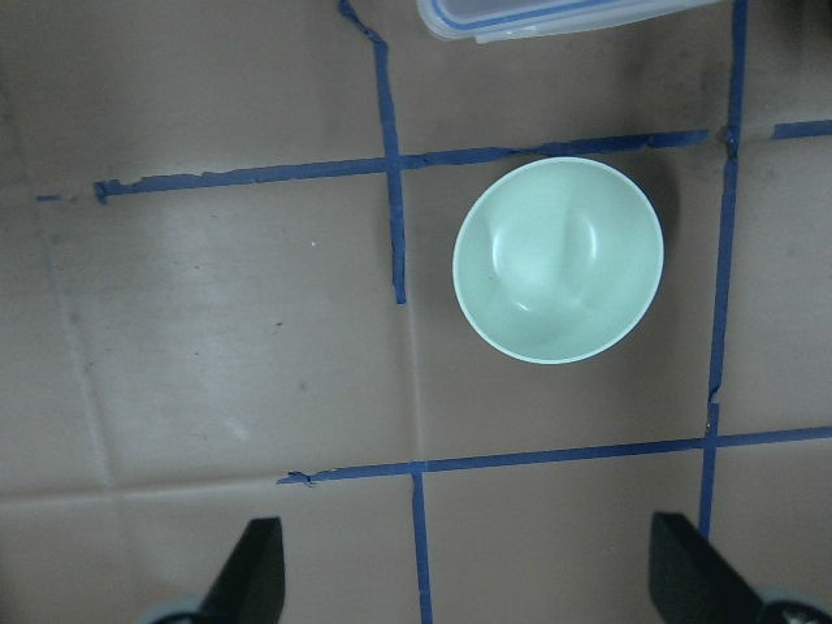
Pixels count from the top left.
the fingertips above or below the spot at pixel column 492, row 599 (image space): above
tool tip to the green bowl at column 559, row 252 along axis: 281 mm
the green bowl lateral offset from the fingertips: right by 88 mm
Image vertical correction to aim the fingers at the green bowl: up
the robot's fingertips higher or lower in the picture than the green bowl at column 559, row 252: lower
